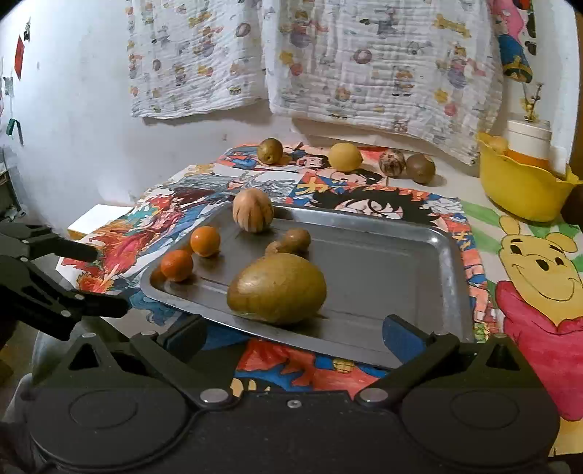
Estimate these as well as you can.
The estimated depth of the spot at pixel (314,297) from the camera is 18.7 cm.
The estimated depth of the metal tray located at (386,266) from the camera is 26.7 cm.
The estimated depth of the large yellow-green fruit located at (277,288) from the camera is 17.8 cm.
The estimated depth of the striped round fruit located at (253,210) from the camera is 30.7 cm.
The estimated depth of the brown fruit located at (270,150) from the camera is 50.7 cm.
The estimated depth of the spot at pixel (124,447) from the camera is 3.3 cm.
